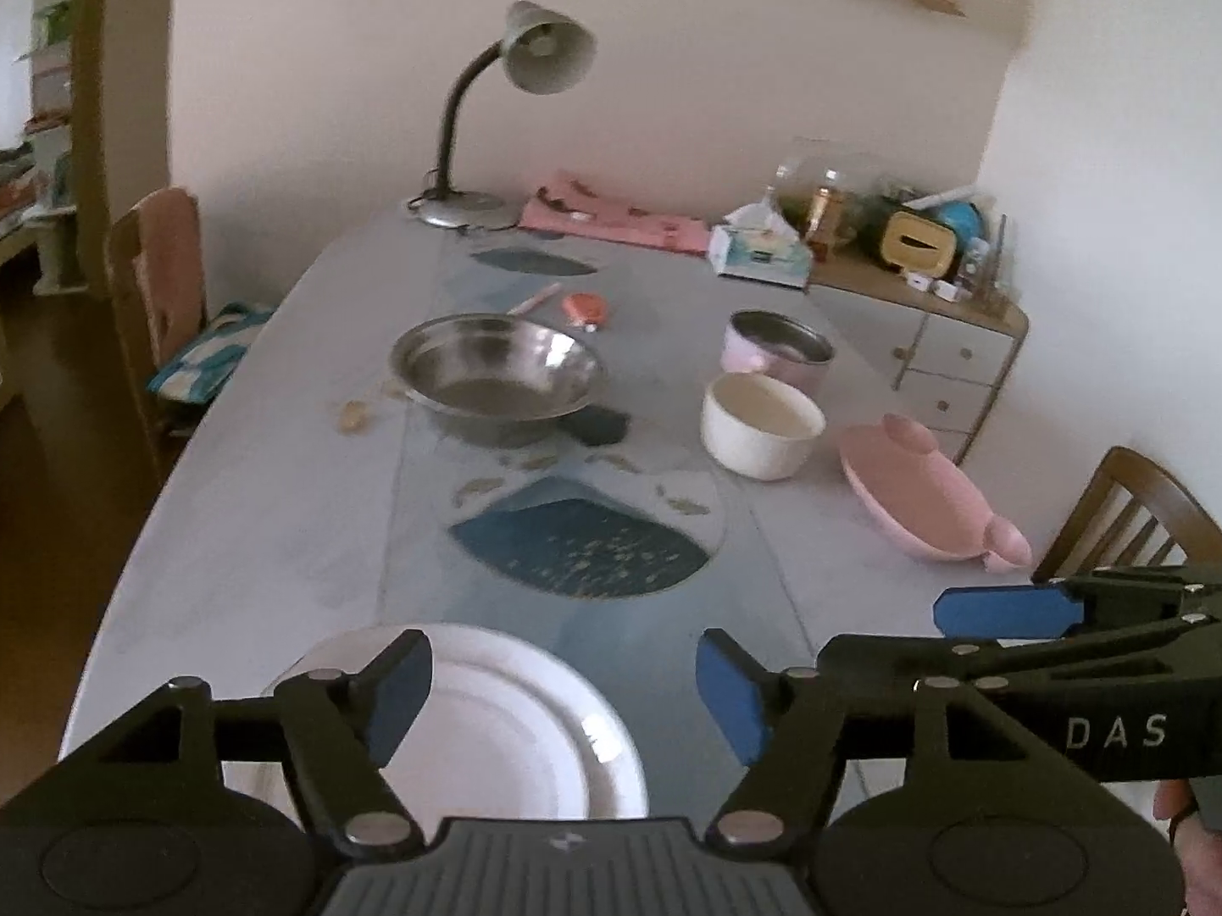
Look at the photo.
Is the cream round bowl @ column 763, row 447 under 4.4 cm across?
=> Nope.
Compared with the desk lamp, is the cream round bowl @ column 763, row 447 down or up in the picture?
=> Down.
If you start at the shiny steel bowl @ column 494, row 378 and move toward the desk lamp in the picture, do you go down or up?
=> Up.
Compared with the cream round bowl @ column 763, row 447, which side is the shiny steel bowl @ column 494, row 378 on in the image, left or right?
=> Left.
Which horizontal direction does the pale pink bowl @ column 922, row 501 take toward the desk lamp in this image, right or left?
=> Left.
